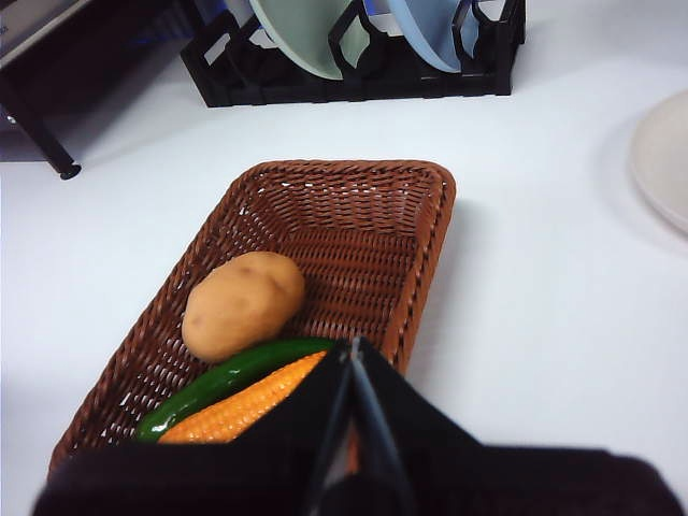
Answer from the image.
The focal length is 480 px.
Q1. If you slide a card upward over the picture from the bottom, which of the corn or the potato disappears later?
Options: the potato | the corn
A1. the potato

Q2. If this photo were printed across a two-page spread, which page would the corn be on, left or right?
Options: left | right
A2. left

